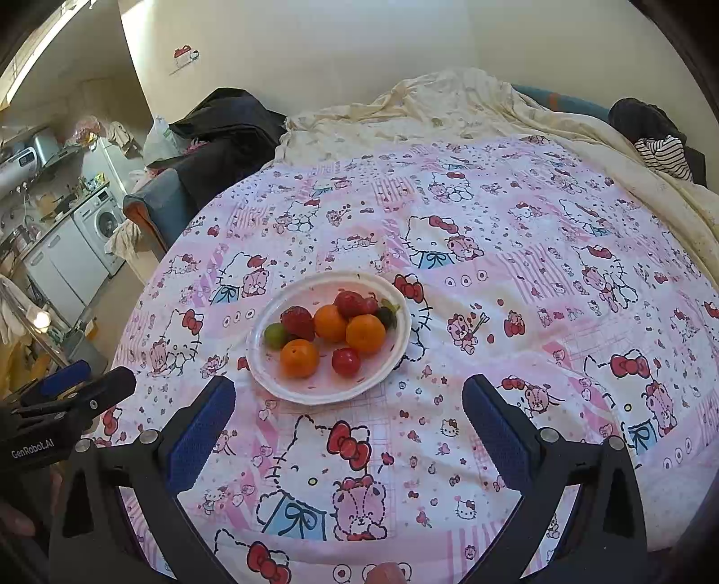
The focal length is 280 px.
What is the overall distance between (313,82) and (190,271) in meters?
1.392

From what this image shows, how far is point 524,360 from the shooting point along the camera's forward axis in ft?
0.795

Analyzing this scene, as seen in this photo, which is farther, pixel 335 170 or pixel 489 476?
pixel 335 170

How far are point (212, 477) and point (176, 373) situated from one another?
170mm

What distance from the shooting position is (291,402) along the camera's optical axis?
0.839 ft

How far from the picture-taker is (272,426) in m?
0.265

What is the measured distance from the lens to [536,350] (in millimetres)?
247

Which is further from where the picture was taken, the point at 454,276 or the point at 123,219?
the point at 123,219

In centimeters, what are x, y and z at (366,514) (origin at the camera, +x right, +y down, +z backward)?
(1.5, 17.4, -17.3)

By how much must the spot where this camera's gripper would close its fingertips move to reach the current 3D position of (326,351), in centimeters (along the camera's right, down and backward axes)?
(-2.7, 2.6, -19.5)

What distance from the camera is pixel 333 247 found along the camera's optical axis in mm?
458

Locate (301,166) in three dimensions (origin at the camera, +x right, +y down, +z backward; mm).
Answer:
(-158, -448, -859)

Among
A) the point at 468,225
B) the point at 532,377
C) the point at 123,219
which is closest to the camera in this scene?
the point at 532,377

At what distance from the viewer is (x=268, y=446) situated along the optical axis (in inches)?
9.80

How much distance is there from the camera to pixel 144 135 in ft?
6.817

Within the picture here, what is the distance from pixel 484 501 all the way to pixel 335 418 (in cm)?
16.6

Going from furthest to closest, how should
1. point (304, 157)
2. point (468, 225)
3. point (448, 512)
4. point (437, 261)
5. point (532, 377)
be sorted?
point (304, 157), point (468, 225), point (437, 261), point (532, 377), point (448, 512)

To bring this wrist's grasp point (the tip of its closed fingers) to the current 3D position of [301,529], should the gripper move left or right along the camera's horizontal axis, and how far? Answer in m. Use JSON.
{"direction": "left", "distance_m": 0.039}

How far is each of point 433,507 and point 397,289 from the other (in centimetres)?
24.7

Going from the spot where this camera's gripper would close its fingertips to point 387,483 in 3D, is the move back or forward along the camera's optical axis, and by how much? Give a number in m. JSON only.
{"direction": "forward", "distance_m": 0.066}

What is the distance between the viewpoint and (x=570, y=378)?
0.196 m

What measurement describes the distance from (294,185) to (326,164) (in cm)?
20.5

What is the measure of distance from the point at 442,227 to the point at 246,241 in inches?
14.47

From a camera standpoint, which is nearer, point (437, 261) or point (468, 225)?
point (437, 261)

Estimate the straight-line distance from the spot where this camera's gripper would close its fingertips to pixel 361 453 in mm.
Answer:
143

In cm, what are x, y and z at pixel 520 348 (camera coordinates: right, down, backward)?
(18.7, 5.4, -25.7)

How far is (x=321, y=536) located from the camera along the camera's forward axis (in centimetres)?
15.8
